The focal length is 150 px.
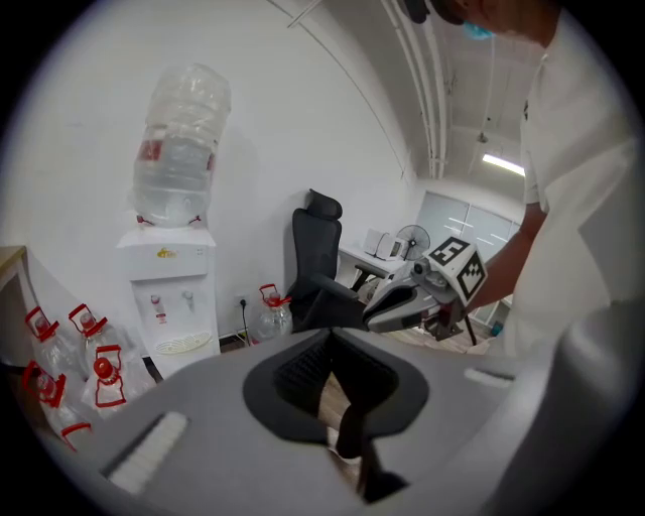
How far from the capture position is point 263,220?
0.829 m

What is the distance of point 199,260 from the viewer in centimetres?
39.3

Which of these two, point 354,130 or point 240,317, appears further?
point 354,130

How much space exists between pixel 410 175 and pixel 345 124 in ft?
7.904

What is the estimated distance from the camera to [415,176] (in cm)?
301.2

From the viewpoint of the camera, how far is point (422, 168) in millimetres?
3088

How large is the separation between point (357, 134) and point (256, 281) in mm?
1466

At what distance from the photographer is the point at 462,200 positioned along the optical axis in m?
2.726

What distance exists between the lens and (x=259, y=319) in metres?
0.786

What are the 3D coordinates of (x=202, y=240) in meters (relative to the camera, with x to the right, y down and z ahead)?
(-0.392, -0.052, 0.409)

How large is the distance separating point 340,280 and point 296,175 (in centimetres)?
127.9

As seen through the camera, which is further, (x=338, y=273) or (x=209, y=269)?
(x=338, y=273)

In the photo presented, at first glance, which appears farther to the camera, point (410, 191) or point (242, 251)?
point (410, 191)

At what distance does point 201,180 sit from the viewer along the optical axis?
369 mm

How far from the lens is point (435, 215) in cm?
313.8

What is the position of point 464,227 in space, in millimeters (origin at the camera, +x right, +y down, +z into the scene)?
(3280, -693, 2802)

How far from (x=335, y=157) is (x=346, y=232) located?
28.04 inches
